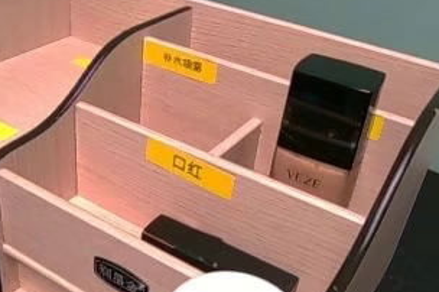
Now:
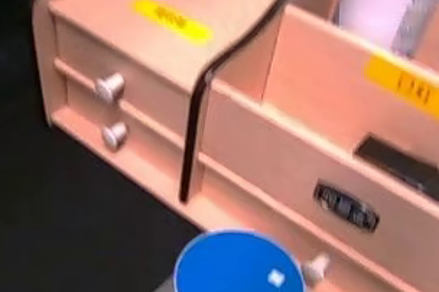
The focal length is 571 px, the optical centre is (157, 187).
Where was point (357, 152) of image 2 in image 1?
[145, 230]
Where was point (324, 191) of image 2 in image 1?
[100, 266]
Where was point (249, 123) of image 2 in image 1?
[32, 207]
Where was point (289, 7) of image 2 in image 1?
[80, 104]
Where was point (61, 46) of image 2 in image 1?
out of view
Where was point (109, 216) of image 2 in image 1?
out of view
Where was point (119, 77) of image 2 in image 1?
out of view
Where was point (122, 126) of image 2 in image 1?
out of view
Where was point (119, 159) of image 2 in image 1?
out of view
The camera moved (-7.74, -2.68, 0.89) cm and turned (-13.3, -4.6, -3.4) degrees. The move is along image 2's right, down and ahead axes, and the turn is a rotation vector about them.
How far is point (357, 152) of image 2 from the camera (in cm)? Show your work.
In image 1: (145, 230)
Lens distortion: small
Corrected for the turn = (145, 230) rotated by (13.3, 4.6, 3.4) degrees = (193, 97)
Parallax in x = 193 - 357 = -164 px
Pixels from centre = 193 - 157 = 36 px
Depth = (focal length · move right - pixels from centre · move ahead) / parallax = (571 · (-7.74) - 36 · 0.89) / (-164) = (-4419.54 - 32.04) / (-164) = -4451.58 / (-164) = 27.1 cm
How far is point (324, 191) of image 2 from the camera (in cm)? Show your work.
In image 1: (100, 266)
Lens distortion: small
Corrected for the turn = (100, 266) rotated by (13.3, 4.6, 3.4) degrees = (146, 131)
Parallax in x = 146 - 324 = -178 px
Pixels from centre = 146 - 157 = -11 px
Depth = (focal length · move right - pixels from centre · move ahead) / parallax = (571 · (-7.74) - (-11) · 0.89) / (-178) = (-4419.54 - (-9.79)) / (-178) = -4409.75 / (-178) = 24.8 cm
